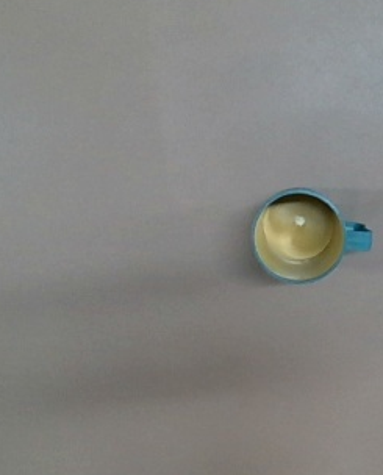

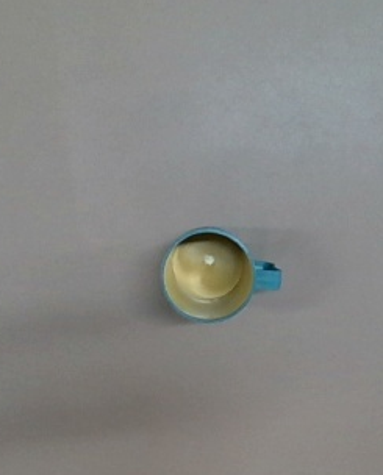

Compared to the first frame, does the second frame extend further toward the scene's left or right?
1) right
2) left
1
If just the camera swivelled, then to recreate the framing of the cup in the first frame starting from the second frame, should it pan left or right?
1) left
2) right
1
